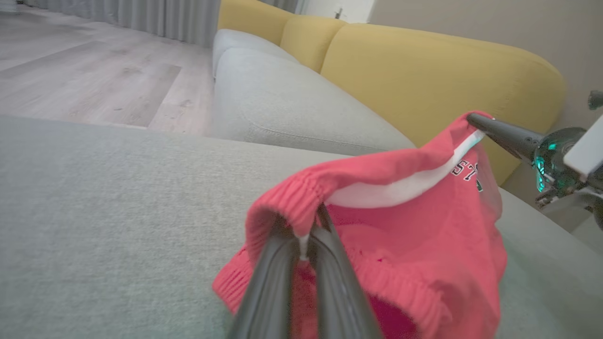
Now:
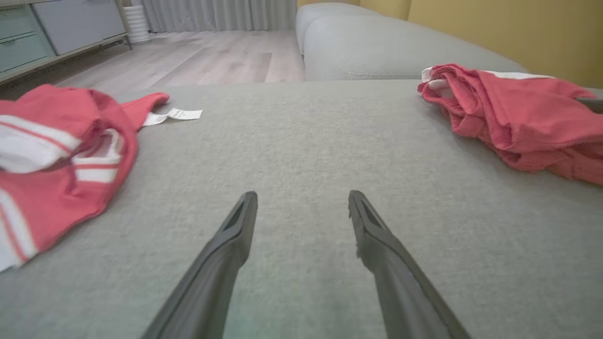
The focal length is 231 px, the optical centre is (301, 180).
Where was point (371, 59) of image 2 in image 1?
[280, 113]
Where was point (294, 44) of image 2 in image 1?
[208, 64]
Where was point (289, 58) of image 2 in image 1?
[200, 78]
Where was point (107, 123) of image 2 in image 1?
out of view
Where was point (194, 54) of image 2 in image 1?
[77, 45]
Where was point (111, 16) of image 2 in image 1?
out of view
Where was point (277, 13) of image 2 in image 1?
[196, 27]
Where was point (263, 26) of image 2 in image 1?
[177, 35]
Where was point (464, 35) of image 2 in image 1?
[365, 101]
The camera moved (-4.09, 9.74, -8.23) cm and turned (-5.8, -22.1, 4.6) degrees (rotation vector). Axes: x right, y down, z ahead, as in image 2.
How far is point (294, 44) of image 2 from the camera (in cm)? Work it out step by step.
Match in image 1: (208, 64)
Lens distortion: small
With the camera's turn undone = (208, 64) rotated by (5.8, 22.1, -4.6) degrees = (290, 48)
Shift in x = 290 - 294 = -4 px, too small to triangulate
Depth by eye: about 235.5 cm
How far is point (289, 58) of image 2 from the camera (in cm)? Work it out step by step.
Match in image 1: (200, 78)
Lens distortion: small
With the camera's turn undone = (200, 78) rotated by (5.8, 22.1, -4.6) degrees = (284, 64)
Shift in y = 64 - 58 = 6 px, too small to triangulate
Depth by eye: about 194.7 cm
